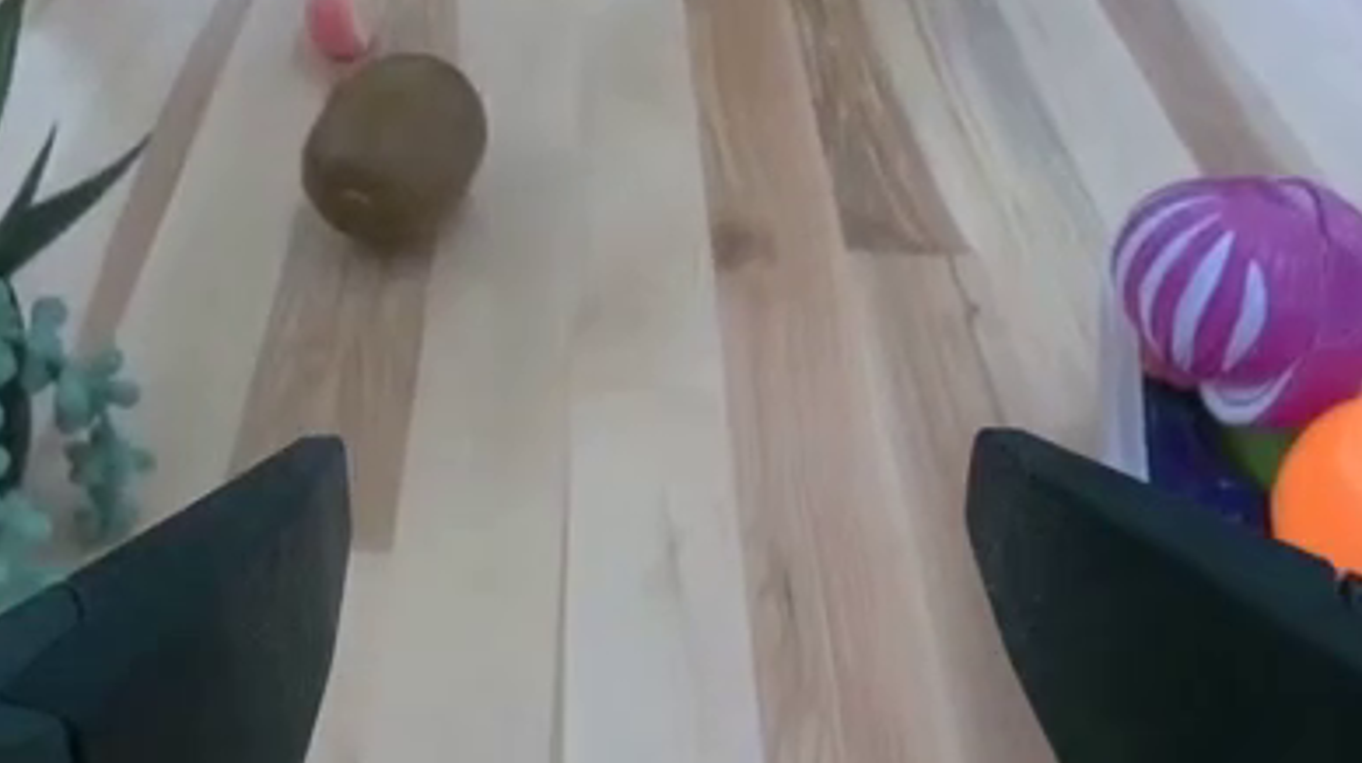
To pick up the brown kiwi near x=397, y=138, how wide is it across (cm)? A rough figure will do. 5 centimetres
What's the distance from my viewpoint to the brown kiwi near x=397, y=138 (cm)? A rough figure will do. 34 centimetres
